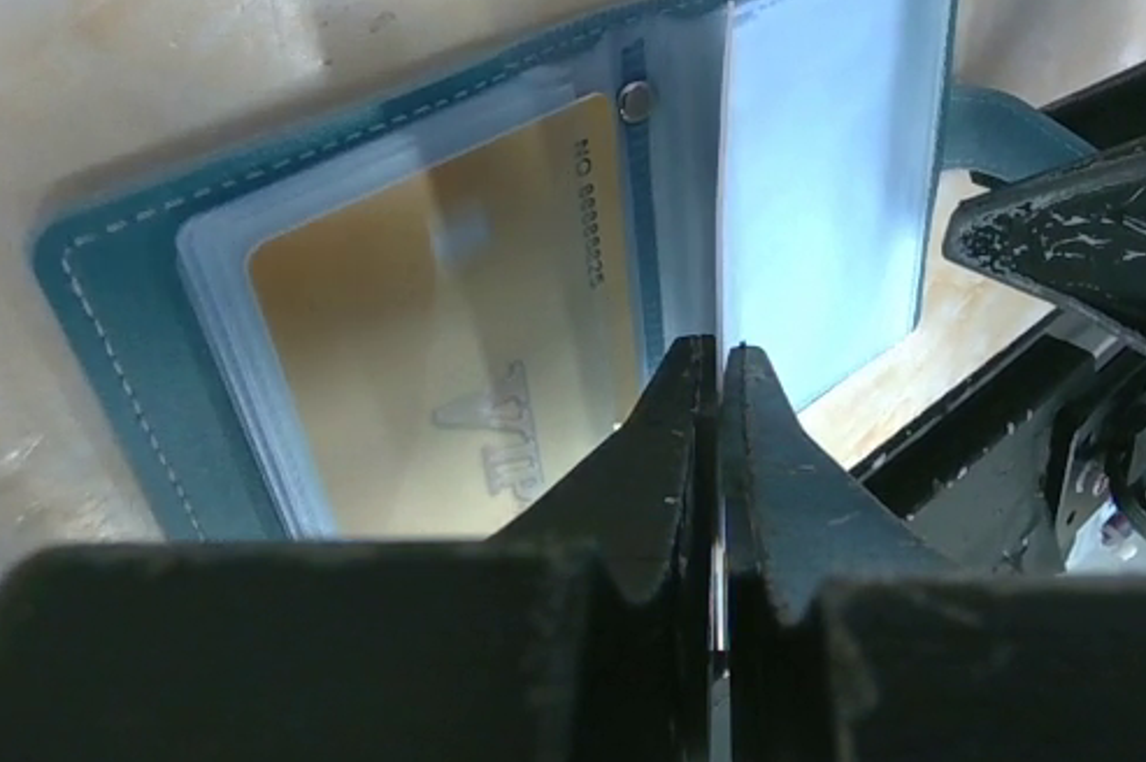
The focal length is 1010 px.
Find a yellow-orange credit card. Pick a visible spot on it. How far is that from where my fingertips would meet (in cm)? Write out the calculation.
Where the fingertips would meet: pixel (716, 372), depth: about 14.9 cm
Yellow-orange credit card: pixel (442, 298), depth: about 14.5 cm
Forward = object depth - fingertip depth = 14.5 - 14.9 = -0.4 cm
Right of the fingertips: about -3.9 cm
Down from the fingertips: about -1.1 cm
Straight-line distance = sqrt(forward^2 + right^2 + down^2) = sqrt((-0.4)^2 + (-3.9)^2 + (-1.1)^2) = 4.1 cm
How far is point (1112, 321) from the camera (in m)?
0.194
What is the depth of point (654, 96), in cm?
15.6
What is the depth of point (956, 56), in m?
0.214
